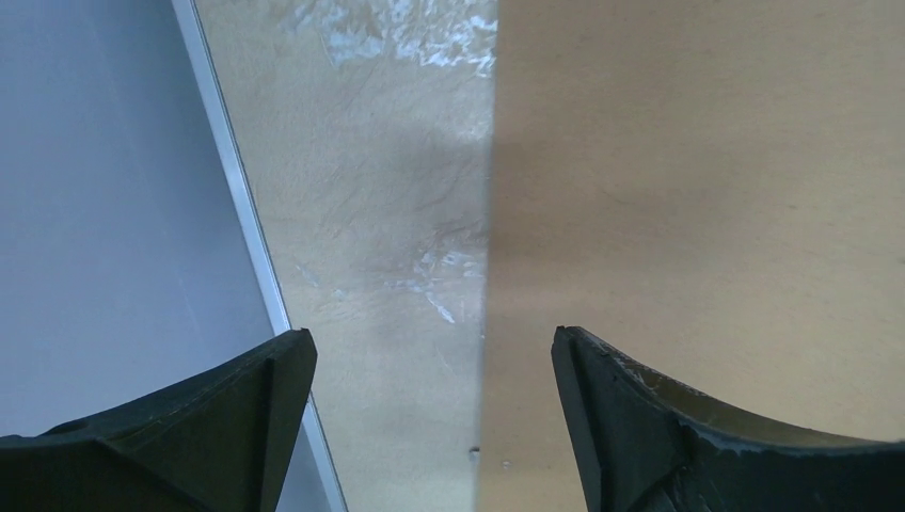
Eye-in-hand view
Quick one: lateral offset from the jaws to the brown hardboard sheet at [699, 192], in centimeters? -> 9.8 right
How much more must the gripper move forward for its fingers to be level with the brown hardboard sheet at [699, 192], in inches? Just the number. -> 2.1
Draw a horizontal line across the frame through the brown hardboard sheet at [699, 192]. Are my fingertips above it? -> no
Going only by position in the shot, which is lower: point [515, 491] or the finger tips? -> point [515, 491]
